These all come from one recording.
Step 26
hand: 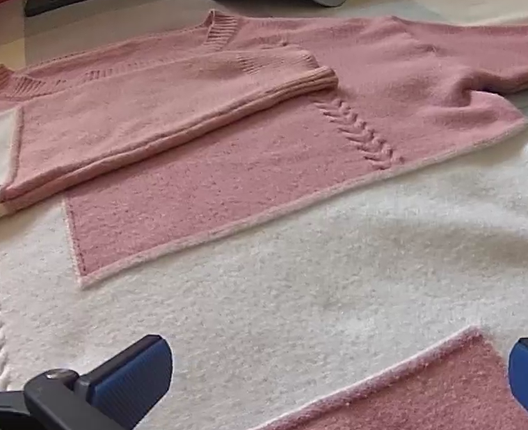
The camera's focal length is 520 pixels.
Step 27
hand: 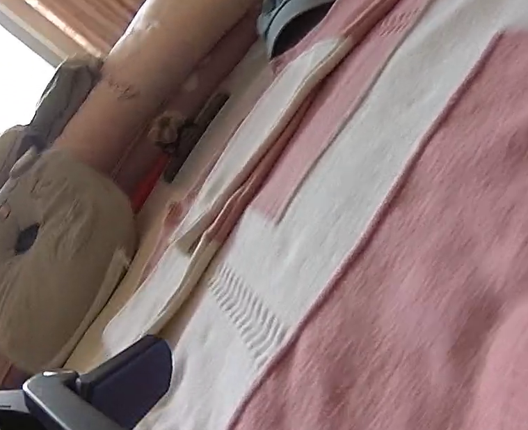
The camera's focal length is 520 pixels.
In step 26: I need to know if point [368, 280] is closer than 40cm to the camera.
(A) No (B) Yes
B
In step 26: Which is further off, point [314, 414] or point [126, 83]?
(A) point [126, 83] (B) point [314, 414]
A
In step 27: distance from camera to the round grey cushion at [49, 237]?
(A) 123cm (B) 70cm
B
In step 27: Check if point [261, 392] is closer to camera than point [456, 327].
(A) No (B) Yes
A
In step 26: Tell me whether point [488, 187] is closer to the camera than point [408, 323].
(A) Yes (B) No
B
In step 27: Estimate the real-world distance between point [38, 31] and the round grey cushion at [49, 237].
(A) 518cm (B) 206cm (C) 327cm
B
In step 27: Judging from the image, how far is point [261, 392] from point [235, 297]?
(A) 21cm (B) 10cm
B
